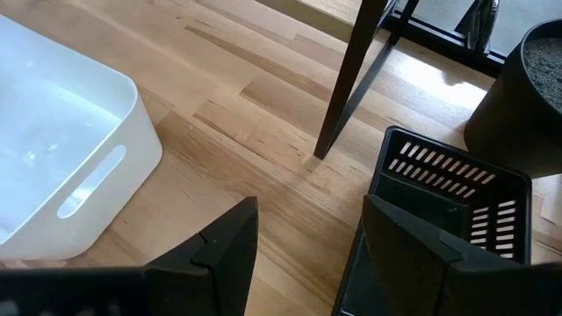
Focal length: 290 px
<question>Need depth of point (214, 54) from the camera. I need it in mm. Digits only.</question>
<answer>320</answer>
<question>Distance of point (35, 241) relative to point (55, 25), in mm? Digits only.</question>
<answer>286</answer>
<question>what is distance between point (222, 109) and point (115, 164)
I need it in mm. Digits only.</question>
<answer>112</answer>
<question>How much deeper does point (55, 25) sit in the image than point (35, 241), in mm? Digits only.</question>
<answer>159</answer>
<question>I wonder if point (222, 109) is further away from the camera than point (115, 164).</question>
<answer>yep</answer>
